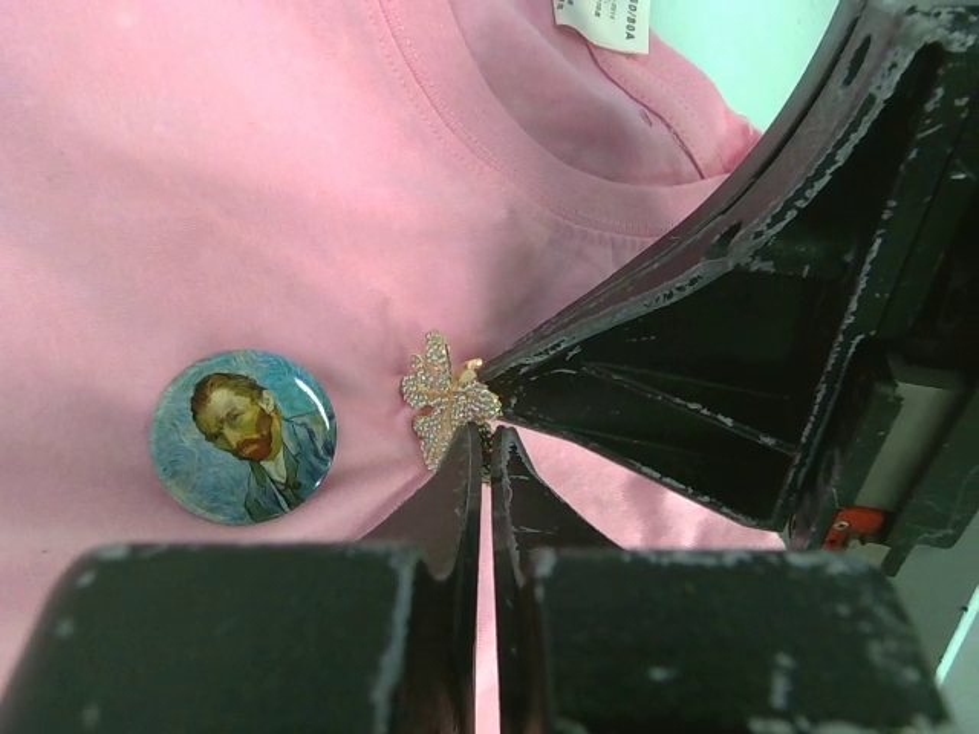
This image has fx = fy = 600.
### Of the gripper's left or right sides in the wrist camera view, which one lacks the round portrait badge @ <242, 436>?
right

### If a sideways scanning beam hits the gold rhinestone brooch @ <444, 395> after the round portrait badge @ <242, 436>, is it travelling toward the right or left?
right

